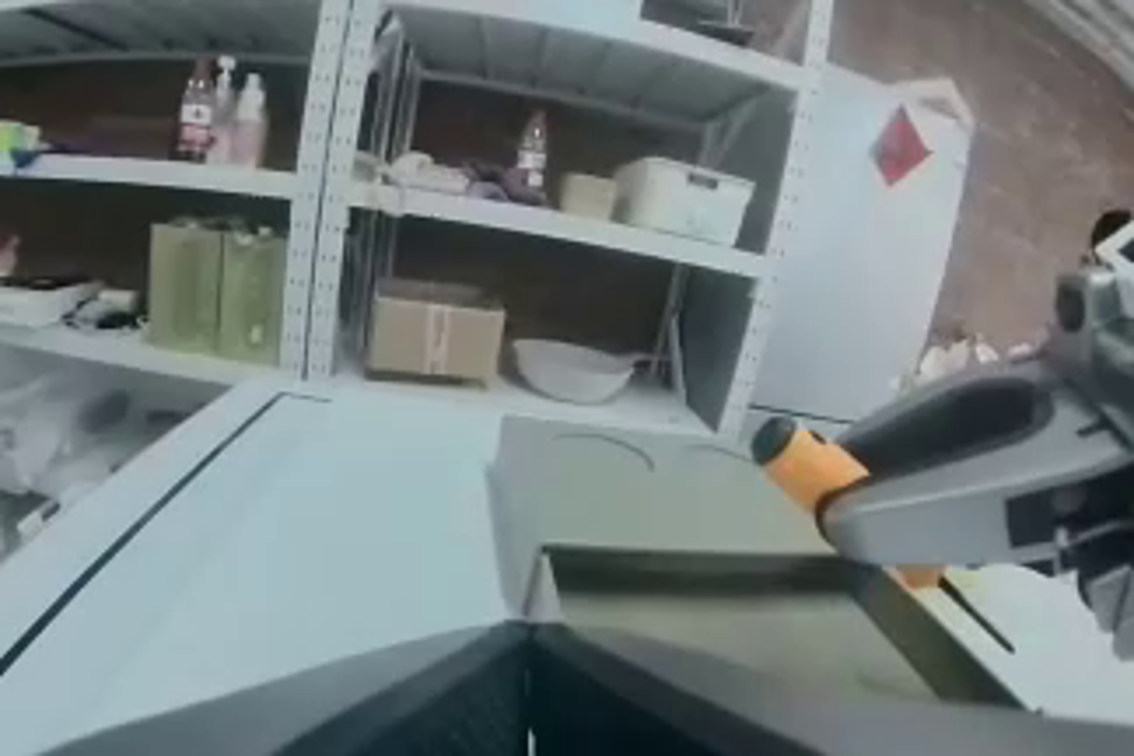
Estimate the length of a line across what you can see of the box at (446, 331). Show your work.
Real span ≈ 28.7 cm
Edges: (371, 324), (503, 337)
Apparent span = √((503 − 371)² + (337 − 324)²) = 133 px
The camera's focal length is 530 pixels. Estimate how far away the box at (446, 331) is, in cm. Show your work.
Depth = focal length × real span ÷ apparent span = 530 × 28.7 ÷ 133 = 114.4 cm
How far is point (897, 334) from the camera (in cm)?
119.9
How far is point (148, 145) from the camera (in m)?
1.033
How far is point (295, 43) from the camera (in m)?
1.304
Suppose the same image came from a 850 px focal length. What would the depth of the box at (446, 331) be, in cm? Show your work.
Depth = focal length × real span ÷ apparent span = 850 × 28.7 ÷ 133 = 183.4 cm
